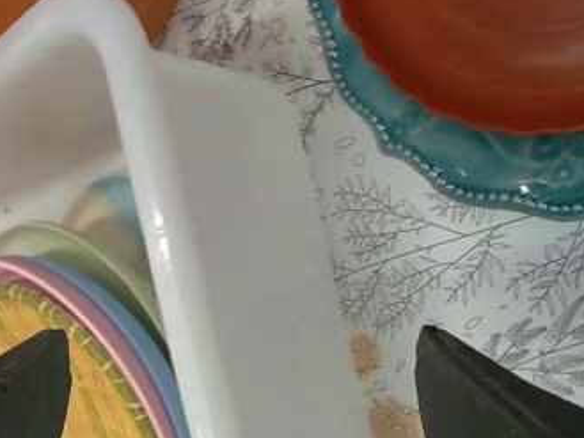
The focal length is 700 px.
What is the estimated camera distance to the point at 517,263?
11.38 inches

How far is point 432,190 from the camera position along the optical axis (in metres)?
0.310

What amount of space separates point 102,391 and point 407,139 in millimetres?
191

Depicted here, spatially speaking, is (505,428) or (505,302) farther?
(505,302)

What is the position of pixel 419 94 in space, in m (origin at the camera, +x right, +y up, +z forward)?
(0.049, 0.048, 0.277)

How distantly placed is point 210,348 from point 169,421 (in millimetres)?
96

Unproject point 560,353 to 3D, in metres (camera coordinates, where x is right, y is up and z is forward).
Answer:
(0.107, -0.054, 0.282)

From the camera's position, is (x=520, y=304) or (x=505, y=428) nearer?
(x=505, y=428)

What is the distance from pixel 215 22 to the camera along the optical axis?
0.380m

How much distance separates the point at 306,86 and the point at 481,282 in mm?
127

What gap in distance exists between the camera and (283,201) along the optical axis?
1.053ft

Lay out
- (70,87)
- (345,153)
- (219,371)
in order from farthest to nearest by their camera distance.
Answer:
(345,153) > (70,87) > (219,371)

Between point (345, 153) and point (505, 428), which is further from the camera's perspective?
point (345, 153)

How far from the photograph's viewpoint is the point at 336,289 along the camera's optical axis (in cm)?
35.1

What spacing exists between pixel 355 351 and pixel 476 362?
0.233 meters

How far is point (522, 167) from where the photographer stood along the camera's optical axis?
0.858ft

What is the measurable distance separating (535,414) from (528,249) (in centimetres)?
20.0

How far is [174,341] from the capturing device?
23.6 centimetres

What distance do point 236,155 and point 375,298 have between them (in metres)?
0.099

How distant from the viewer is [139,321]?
350 mm

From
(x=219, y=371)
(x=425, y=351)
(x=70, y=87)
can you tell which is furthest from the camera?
(x=70, y=87)

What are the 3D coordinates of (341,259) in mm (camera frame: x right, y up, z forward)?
(24, -20, 347)

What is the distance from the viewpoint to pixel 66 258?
0.367m
